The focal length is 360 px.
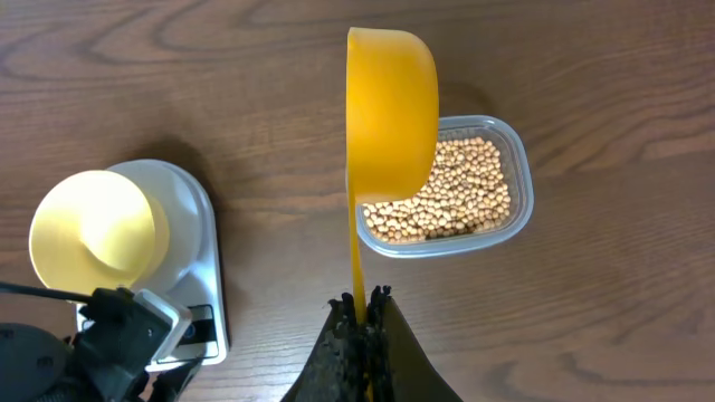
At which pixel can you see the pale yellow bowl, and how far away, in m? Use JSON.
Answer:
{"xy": [96, 228], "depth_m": 0.364}

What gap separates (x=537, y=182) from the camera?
0.388m

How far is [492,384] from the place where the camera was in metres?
0.365

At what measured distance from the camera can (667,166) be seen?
0.382 m

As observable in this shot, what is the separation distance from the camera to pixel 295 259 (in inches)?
15.44

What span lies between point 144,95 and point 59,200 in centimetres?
15.6

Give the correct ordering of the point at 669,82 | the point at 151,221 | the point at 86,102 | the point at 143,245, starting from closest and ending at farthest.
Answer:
the point at 151,221 < the point at 143,245 < the point at 669,82 < the point at 86,102

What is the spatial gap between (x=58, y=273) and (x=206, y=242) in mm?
129

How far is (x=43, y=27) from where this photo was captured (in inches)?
17.51

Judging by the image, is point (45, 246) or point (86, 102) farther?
point (86, 102)

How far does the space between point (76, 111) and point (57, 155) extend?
0.057 meters

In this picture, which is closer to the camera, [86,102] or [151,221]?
[151,221]

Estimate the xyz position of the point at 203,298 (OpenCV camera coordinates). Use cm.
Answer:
(-15.4, 10.2, 37.0)

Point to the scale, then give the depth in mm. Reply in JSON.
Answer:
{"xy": [197, 212], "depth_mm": 367}

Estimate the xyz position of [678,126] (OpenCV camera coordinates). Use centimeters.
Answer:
(35.0, -7.8, 38.7)

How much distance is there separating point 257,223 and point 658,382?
0.439 metres

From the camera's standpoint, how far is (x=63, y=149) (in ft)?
1.388

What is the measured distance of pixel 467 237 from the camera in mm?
315

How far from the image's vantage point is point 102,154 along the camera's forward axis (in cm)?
42.0

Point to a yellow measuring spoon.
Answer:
(390, 101)
